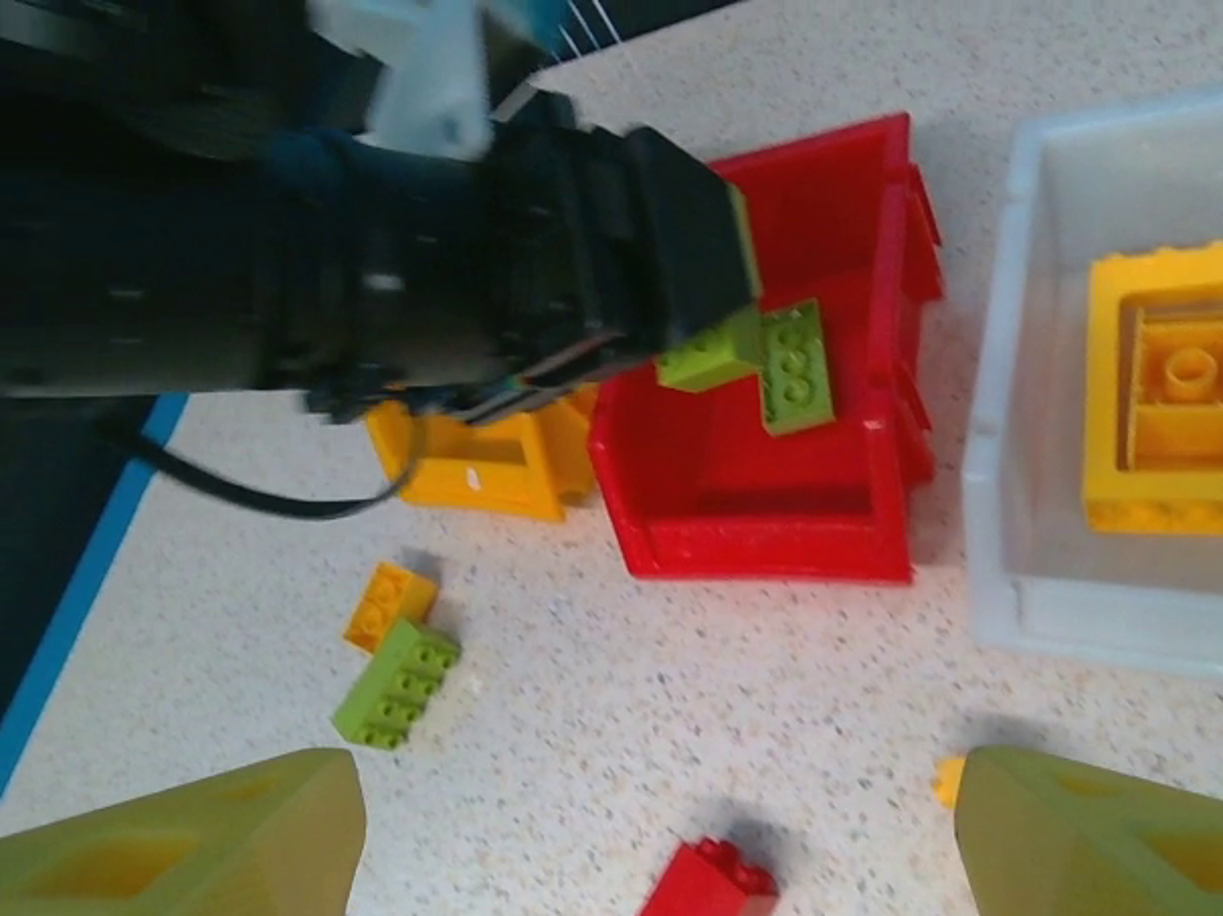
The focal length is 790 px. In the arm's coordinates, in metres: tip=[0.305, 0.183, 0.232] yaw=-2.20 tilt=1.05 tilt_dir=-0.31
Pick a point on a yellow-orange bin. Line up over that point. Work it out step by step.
Yellow-orange bin: pixel (482, 470)
Spot straight below the gripper: (971, 880)
Error right in the picture ~ -0.190 m
Error up in the picture ~ 0.188 m
Picture right, in the arm's axes = (cos(yaw), sin(yaw)) = (cos(-2.20), sin(-2.20)) = (-0.589, -0.808)
Picture up, in the arm's axes = (-sin(yaw), cos(yaw)) = (0.808, -0.589)
Move = error right * picture right + error up * picture up = -0.190 * (-0.589, -0.808) + 0.188 * (0.808, -0.589) = (0.264, 0.043) m
New position = tip + move = (0.305, 0.183) + (0.264, 0.043) = (0.569, 0.226) m
Length of the move = sqrt(0.264**2 + 0.043**2) = 0.267 m
Already lined up (within 0.02 m)? 0.267 >= 0.02, so no
